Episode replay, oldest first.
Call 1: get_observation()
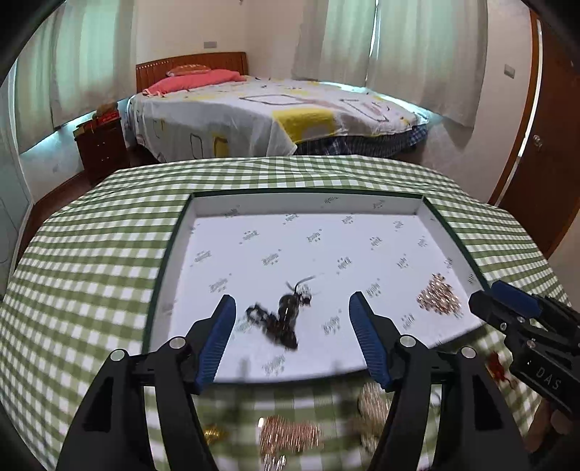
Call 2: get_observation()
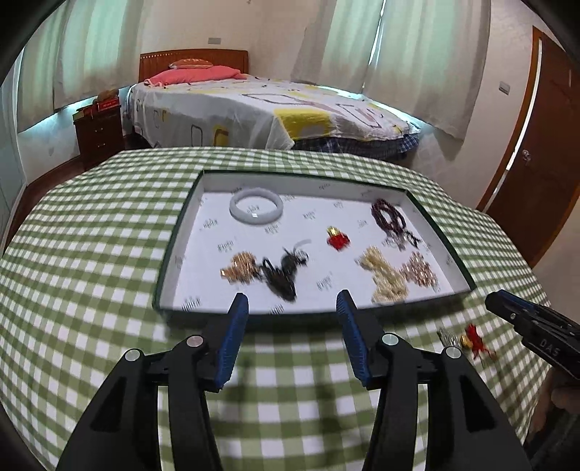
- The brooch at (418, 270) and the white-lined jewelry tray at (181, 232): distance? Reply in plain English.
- Somewhere around 273 millimetres.
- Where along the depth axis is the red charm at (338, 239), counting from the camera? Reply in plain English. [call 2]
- Looks like 256 millimetres.
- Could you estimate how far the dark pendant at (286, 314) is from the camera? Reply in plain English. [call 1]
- Roughly 170 millimetres.
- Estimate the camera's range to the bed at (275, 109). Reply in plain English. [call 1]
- That's 510 millimetres.
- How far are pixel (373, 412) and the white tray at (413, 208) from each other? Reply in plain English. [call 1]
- The distance is about 285 millimetres.
